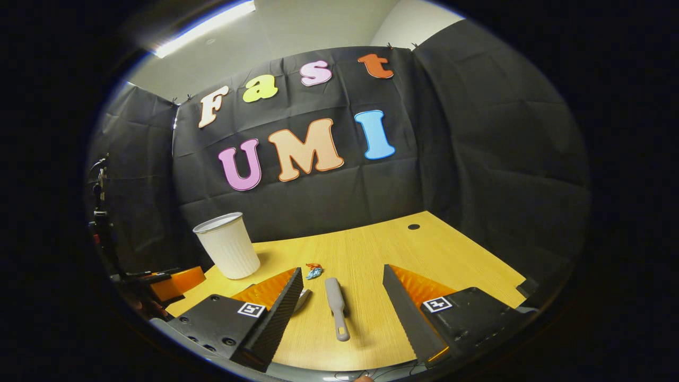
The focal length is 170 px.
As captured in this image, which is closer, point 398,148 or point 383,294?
point 383,294

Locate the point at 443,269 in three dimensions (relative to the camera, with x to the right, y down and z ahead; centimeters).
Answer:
(31.1, 25.6, 40.0)

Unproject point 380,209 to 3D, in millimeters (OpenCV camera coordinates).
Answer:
(217, 88, 915)

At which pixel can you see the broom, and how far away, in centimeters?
(336, 307), 31.2 centimeters

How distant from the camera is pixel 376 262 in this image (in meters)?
0.55

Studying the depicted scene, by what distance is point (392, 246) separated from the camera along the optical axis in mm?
630

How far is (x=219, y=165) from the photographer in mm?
824

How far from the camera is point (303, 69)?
72.7 cm

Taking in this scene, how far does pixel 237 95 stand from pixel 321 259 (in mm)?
1146

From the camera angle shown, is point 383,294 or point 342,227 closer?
point 383,294

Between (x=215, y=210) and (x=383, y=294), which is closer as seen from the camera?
(x=383, y=294)

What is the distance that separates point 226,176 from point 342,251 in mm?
806

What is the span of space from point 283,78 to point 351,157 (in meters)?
0.69

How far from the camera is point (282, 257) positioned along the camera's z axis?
69.0 cm

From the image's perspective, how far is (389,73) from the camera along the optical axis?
75.2cm

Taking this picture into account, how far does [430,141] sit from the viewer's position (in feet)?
2.79

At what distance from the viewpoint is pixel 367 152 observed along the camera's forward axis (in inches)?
33.31

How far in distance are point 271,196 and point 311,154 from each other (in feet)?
1.09
